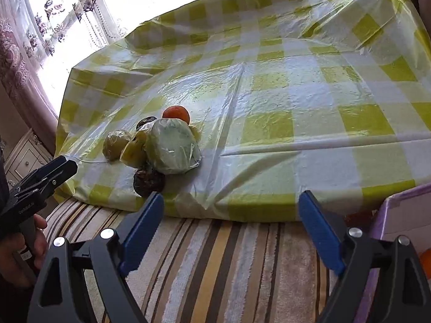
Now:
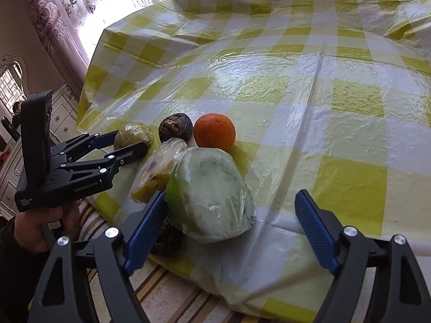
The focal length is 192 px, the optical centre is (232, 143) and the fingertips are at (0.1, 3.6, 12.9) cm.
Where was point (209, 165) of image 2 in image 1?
[170, 127]
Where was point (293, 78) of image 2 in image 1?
[225, 81]
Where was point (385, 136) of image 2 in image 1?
[289, 95]
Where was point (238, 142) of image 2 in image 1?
[192, 124]
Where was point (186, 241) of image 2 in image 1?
[168, 183]
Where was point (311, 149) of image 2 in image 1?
[238, 114]
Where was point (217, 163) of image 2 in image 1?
[175, 126]
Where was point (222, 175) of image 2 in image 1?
[179, 134]
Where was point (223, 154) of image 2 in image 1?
[180, 121]
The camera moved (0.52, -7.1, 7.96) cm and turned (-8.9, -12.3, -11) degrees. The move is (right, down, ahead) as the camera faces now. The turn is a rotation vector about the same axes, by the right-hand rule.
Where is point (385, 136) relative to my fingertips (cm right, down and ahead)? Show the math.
In image 1: (289, 95)
Lens distortion: significant, but it mostly cancels in the depth
With the camera's turn undone = (289, 95) rotated by (8.9, 12.3, 11) degrees = (355, 73)
Shift in y = 73 - 136 = -63 px
Pixels from centre = 73 - 143 = -70 px
Depth = (focal length * move down - pixels from centre * move ahead) / shift = (192 * (-7.1) - (-70) * 7.96) / (-63) = (-1363.2 - (-557.2)) / (-63) = -806 / (-63) = 12.8 cm
Right of the camera ~ 13.4 cm
Down from the camera ~ -0.6 cm
Offset = (right, down, depth) - fingertips = (13.4, -0.6, 12.8) - (0.1, 3.6, 12.9) = (13.3, -4.2, -0.1) cm
Would the fingertips close on that exact spot? no
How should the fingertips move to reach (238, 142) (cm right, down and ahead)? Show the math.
In image 1: (192, 124)
Lens distortion: small
With the camera's turn undone = (192, 124) rotated by (8.9, 12.3, 11) degrees = (240, 90)
Shift in y = 90 - 142 = -52 px
Pixels from centre = 90 - 143 = -53 px
Depth = (focal length * move down - pixels from centre * move ahead) / shift = (192 * (-7.1) - (-53) * 7.96) / (-52) = (-1363.2 - (-421.88)) / (-52) = -941.32 / (-52) = 18.1 cm
Right of the camera = (x - centre x) * depth / focal length = (238 - 232) * 18.1 / 192 = 0.6 cm
Down from the camera = (y - centre y) * depth / focal length = (142 - 143) * 18.1 / 192 = -0.1 cm
Offset = (right, down, depth) - fingertips = (0.6, -0.1, 18.1) - (0.1, 3.6, 12.9) = (0.5, -3.7, 5.2) cm
Would the fingertips close on that exact spot? no
